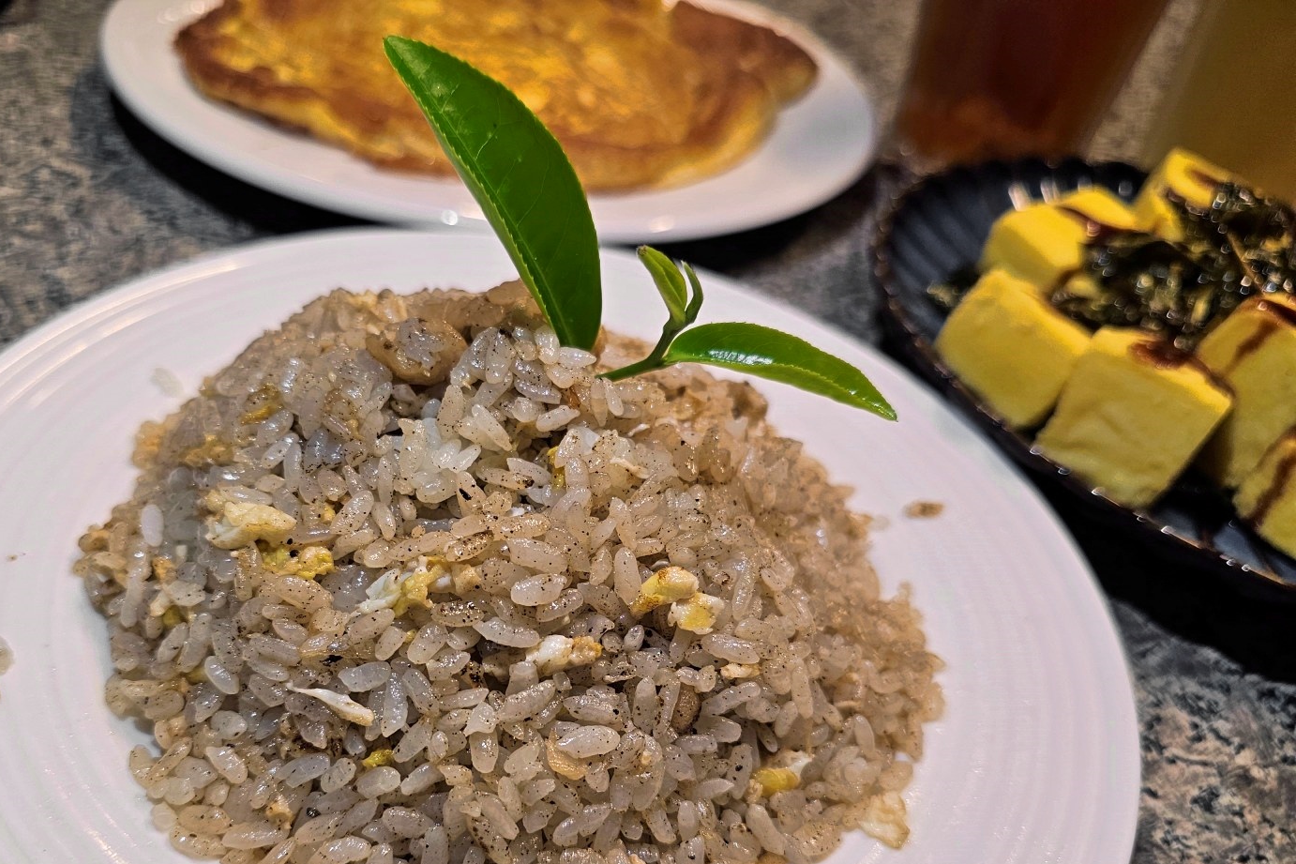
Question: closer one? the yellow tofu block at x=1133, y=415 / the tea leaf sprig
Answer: tea leaf sprig

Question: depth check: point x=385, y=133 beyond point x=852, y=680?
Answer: Yes

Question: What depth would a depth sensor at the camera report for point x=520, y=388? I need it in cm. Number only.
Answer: 21.1

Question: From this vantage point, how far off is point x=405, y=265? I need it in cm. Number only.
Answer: 28.4

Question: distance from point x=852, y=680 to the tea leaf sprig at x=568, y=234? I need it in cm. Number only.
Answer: 8.6

